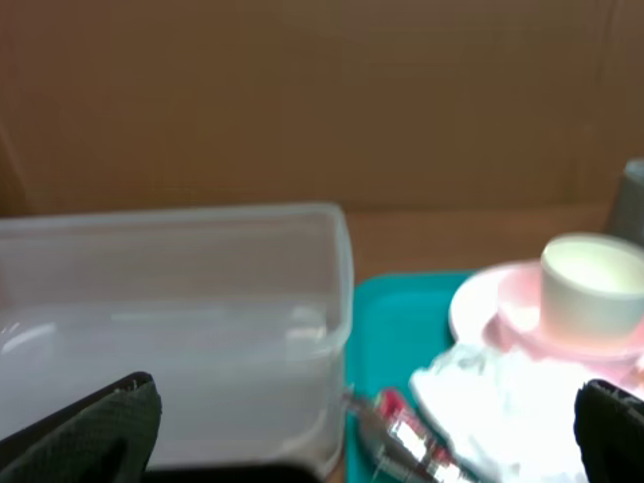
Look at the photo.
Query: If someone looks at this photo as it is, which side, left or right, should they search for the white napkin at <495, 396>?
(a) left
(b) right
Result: b
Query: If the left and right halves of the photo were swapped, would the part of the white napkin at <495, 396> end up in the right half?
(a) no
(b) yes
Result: a
